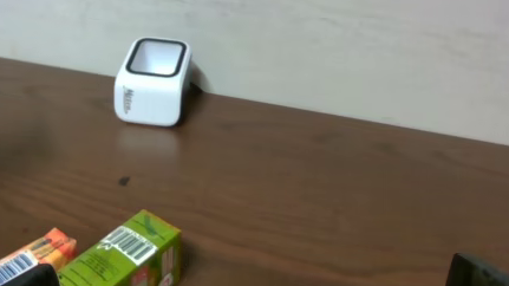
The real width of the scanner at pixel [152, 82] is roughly 8.8 centimeters.
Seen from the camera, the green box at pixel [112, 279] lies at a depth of 22.0 centimeters.
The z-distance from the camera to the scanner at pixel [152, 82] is 47.6 centimeters.
